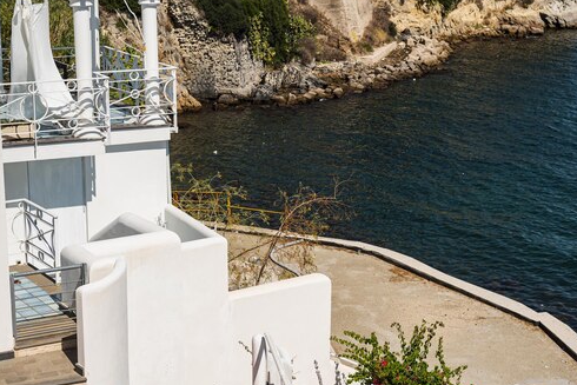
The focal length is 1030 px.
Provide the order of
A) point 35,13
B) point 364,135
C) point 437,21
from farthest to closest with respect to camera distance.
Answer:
point 437,21, point 364,135, point 35,13

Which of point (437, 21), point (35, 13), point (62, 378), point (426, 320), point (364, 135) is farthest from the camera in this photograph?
point (437, 21)

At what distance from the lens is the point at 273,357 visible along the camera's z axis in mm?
10210

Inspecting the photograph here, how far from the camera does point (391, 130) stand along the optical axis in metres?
48.0

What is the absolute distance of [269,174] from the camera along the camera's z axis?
39.6 metres

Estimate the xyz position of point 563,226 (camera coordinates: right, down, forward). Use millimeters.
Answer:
(9144, 1134, 34345)

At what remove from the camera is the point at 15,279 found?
1337 centimetres

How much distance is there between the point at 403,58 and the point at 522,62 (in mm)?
9222

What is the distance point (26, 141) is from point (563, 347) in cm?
1103

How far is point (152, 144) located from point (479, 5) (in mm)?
67825

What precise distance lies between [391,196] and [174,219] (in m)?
23.1

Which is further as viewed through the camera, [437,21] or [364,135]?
[437,21]

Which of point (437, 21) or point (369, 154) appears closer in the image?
point (369, 154)

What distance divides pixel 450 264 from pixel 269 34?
92.3 ft

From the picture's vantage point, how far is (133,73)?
1697 centimetres

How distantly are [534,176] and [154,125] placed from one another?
2864cm

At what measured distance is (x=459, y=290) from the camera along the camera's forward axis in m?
21.6

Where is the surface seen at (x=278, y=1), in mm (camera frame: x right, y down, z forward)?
(-573, -10931, 58652)

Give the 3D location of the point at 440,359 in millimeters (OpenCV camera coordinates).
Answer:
(2156, 2364, 14609)

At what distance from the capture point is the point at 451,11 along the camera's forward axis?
7561 centimetres

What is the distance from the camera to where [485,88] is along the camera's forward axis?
58666mm

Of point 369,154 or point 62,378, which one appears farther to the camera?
point 369,154

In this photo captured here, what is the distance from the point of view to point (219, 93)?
5171cm
